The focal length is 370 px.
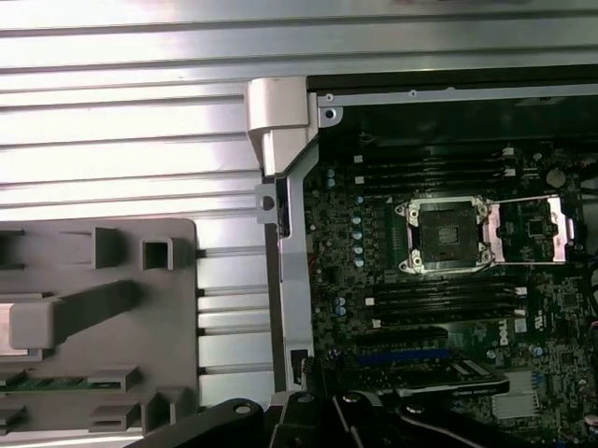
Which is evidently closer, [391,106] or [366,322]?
[391,106]

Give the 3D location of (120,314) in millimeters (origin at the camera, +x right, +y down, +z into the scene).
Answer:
(-168, 81, 349)

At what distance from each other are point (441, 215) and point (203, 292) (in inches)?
9.90

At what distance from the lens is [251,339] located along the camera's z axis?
1.239 ft

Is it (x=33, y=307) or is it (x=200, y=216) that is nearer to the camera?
(x=33, y=307)

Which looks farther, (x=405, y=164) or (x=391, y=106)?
(x=405, y=164)

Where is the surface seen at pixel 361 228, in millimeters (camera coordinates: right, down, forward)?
(62, -1, 364)

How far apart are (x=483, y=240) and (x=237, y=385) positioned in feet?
0.935

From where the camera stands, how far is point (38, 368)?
0.365 m

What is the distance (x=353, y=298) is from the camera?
36.2 centimetres

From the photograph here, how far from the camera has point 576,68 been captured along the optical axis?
0.219 metres

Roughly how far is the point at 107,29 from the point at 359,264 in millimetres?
355

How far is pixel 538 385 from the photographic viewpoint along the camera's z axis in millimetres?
365

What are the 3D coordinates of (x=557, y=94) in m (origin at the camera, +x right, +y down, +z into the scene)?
(0.156, -0.081, 0.220)

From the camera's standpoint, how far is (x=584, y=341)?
0.368 m

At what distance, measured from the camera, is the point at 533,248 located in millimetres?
370

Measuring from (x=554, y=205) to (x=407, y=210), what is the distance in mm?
124

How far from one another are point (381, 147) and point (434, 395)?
227 millimetres

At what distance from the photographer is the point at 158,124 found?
38.1 centimetres

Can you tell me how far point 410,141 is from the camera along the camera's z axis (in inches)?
13.97

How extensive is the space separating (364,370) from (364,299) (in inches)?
2.58
